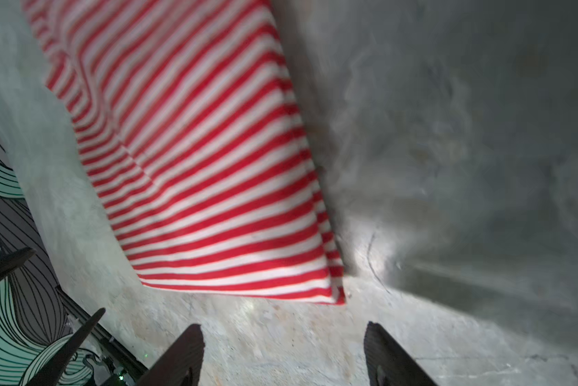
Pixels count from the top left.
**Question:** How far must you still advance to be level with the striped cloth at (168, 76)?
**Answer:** About 6.3 centimetres, forward only.

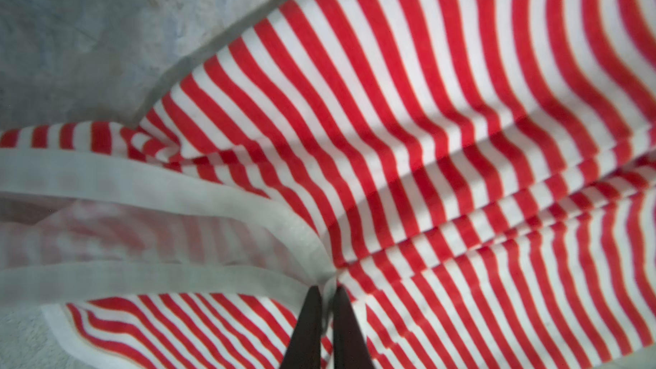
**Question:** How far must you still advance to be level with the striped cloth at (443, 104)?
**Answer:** About 1.8 centimetres, forward only.

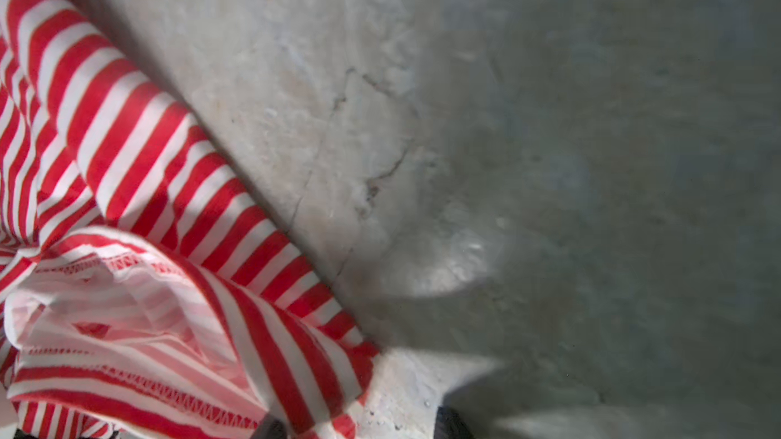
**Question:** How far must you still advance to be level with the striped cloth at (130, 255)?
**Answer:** About 3.7 centimetres, forward only.

